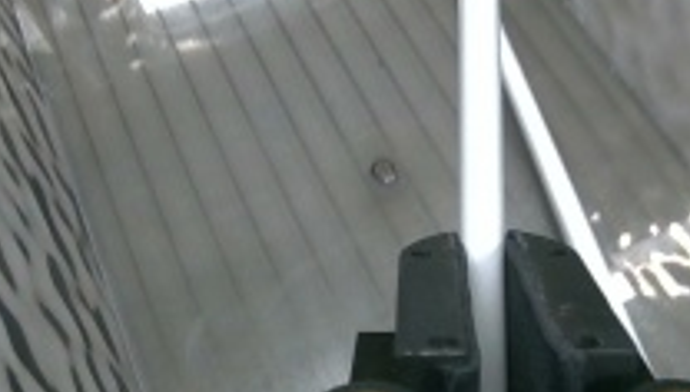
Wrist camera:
- Along the viewing direction, how far away is the point at x=1, y=320?
- ~0.111 meters
- Estimate the distance that separates the point at x=107, y=68 and the point at x=154, y=230.
- ~0.056 meters
- Can you tell how far the point at x=31, y=390 is from the camera?
- ~0.109 meters
- Compute the depth of the point at x=658, y=373 in camera coordinates.
- ~0.157 meters
- distance from camera to the point at x=107, y=68?
- ~0.217 meters
- The point at x=154, y=230: less than 0.08 meters from camera? Answer yes or no.
- no
- Looking at this photo, would you say the point at x=64, y=54 is nearer to the camera than the point at x=200, y=217? Answer yes or no.
- no
- what's the real distance the point at x=64, y=54 to the point at x=200, y=217
- ~0.071 meters
